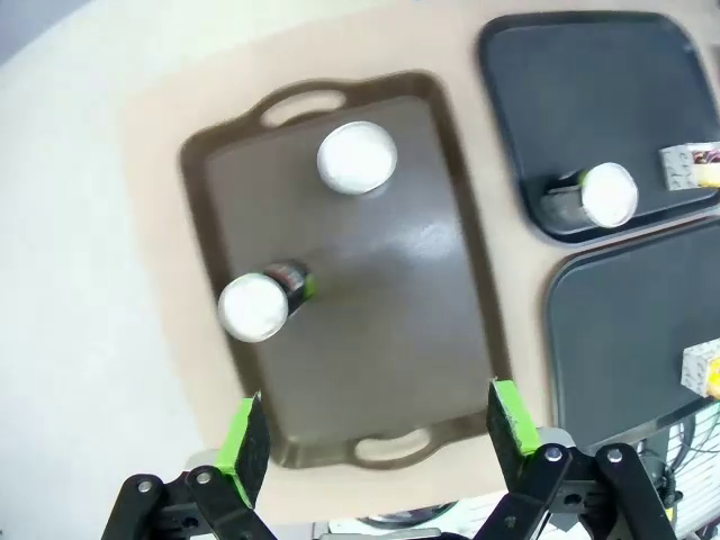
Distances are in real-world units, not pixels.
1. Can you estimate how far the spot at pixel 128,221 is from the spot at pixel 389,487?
45.3 cm
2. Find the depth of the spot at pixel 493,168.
39.9 cm
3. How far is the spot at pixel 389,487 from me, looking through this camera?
45.9 cm
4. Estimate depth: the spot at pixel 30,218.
44.2 cm
